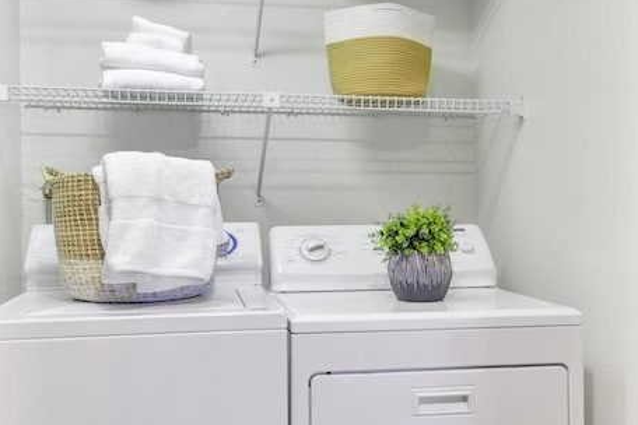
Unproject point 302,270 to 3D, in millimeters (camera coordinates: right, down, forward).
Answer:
(-45, 164, 1911)

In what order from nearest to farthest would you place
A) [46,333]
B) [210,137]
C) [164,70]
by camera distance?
1. [46,333]
2. [164,70]
3. [210,137]

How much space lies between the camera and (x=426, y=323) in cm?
147

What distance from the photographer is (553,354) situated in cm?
151

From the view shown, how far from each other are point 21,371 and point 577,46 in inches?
58.2

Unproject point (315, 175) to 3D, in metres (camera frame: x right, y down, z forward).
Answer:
(-0.01, -0.12, 2.25)

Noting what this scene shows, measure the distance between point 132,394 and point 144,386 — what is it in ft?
0.10

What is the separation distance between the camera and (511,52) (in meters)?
2.06

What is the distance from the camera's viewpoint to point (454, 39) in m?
2.34

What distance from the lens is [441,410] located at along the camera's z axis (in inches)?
57.8

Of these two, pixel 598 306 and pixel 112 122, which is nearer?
pixel 598 306

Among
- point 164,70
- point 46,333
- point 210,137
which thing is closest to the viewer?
point 46,333

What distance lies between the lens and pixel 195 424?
4.60 ft

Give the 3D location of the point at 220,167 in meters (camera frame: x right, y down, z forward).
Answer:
(-0.32, -0.15, 2.18)

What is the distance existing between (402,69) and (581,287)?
770 millimetres

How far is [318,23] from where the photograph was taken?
224cm

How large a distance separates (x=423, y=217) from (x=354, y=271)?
0.32m

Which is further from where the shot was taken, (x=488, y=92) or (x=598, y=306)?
(x=488, y=92)

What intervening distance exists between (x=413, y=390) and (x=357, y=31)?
39.9 inches

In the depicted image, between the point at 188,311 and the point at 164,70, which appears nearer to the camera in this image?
the point at 188,311

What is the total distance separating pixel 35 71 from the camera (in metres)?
2.08

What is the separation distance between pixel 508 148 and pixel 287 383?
1.09 m

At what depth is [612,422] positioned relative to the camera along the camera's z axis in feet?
5.04
